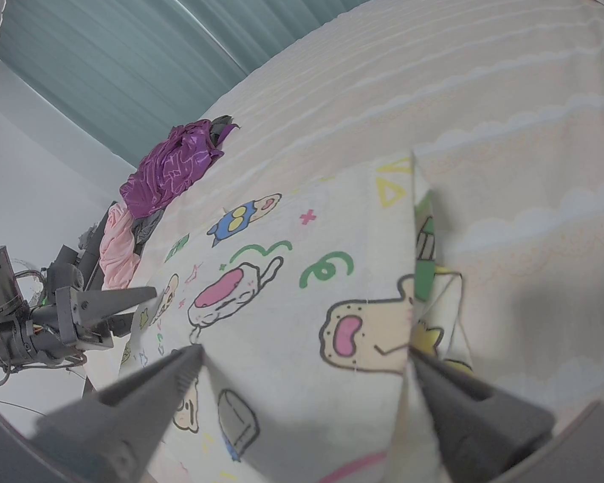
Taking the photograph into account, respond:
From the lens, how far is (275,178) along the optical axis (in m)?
0.235

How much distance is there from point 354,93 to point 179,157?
0.396 m

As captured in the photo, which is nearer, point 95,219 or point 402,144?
point 402,144

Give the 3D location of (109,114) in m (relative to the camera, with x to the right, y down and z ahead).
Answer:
(-1.692, -1.129, 1.344)

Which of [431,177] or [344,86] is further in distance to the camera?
[344,86]

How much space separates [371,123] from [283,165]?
10.5 cm

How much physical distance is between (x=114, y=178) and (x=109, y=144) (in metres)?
0.353

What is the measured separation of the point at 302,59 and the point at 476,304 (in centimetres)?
67.9

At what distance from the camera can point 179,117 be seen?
1.475 meters

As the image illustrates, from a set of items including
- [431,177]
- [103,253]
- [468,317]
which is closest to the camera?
[468,317]

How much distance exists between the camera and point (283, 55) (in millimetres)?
773

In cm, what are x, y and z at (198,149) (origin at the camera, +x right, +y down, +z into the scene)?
(-22.4, -20.0, 42.4)

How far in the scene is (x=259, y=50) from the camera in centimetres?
109.0

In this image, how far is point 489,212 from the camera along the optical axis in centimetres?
9.7

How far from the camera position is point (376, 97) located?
0.669 ft

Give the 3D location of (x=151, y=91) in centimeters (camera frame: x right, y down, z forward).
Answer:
(-114.2, -115.6, 125.6)

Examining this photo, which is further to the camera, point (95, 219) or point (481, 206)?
point (95, 219)

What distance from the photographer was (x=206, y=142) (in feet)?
1.419

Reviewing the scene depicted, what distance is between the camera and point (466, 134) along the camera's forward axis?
0.125 m

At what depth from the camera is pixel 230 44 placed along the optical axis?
104.2 cm

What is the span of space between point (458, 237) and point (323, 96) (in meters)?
0.276

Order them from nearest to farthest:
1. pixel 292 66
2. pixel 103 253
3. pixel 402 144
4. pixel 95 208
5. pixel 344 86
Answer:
pixel 402 144 < pixel 344 86 < pixel 103 253 < pixel 292 66 < pixel 95 208

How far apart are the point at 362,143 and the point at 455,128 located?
0.256 ft
